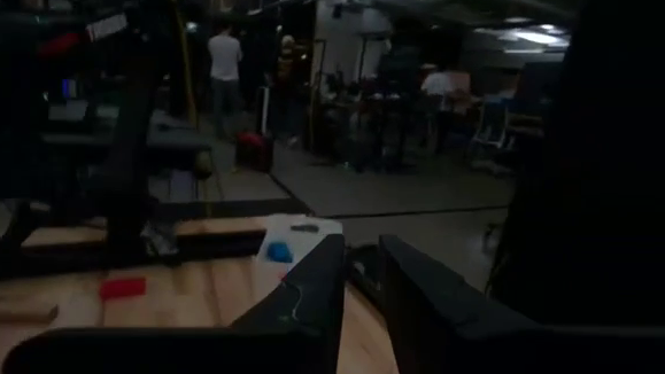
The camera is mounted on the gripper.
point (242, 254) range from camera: 713 millimetres
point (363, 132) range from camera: 5034 millimetres
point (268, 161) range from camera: 4246 millimetres
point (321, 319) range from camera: 60 millimetres
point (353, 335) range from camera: 536 millimetres
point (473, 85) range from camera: 5446 millimetres
